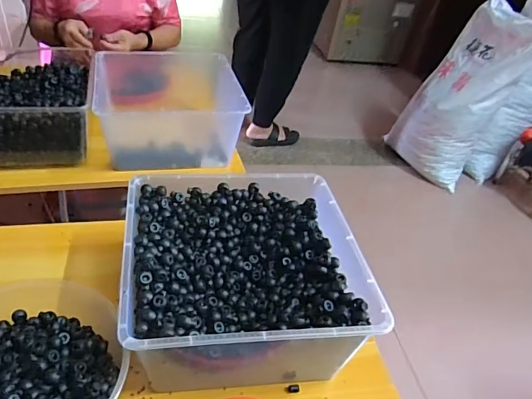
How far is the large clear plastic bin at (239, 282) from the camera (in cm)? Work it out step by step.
Endpoints: (118, 319), (394, 319)
True size ≈ 38.5 cm
Size in the image = 394 - 118 = 276 px
Focal length ≈ 430 px
Depth = focal length × true size / size in the image = 430 × 38.5 / 276 = 60.0 cm
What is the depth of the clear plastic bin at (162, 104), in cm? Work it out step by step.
Endpoints: (91, 110), (251, 110)
True size ≈ 35.3 cm
Size in the image = 251 - 91 = 160 px
Depth = focal length × true size / size in the image = 430 × 35.3 / 160 = 94.9 cm
